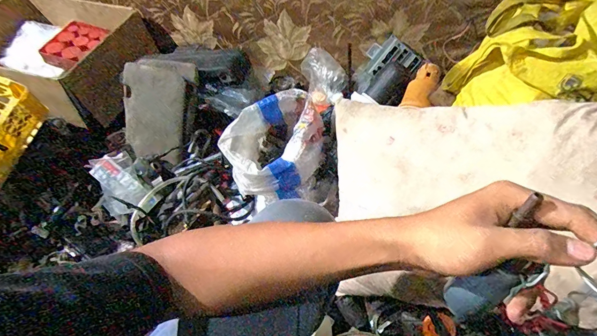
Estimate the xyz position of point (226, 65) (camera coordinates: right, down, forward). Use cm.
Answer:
(-17.4, -24.8, 81.1)

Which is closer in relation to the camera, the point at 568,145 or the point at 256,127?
the point at 568,145

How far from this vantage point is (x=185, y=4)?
2.984 feet

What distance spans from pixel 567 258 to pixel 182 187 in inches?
28.18

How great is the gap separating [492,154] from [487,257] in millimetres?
351

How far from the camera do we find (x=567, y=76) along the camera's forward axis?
1.745 ft

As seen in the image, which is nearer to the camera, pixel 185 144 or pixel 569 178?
pixel 569 178

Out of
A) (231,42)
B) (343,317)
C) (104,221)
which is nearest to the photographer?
(343,317)

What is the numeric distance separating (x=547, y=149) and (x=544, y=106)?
84 millimetres

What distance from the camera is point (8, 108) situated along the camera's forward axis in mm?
656

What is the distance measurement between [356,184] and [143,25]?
78.1 cm

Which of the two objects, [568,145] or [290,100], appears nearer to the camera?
[568,145]

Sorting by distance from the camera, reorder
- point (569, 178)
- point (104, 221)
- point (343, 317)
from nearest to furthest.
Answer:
point (569, 178), point (343, 317), point (104, 221)

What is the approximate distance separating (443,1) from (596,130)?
423 millimetres

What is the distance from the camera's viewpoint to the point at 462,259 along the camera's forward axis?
224 millimetres

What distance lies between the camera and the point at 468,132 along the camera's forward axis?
552mm

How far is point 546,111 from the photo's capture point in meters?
0.518

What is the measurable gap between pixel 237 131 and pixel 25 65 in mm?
659

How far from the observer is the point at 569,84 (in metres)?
0.534

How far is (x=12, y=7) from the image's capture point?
986 millimetres

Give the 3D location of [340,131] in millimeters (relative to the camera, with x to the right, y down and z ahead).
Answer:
(85, -74, 676)

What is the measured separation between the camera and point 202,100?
81.9 cm

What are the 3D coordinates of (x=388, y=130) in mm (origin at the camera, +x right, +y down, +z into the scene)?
(164, -68, 611)
